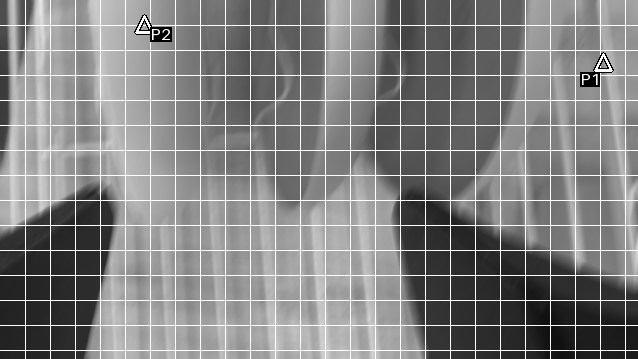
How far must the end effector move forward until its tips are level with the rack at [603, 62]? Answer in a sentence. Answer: Along the tool axis, the rack at [603, 62] sits beyond the tool tip by 0.102 m.
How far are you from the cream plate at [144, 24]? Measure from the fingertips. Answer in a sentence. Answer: The cream plate at [144, 24] is located 0.061 m from the end effector's fingertips.
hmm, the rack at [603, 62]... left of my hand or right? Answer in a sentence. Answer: Compared with the jaws, the rack at [603, 62] is off to the right.
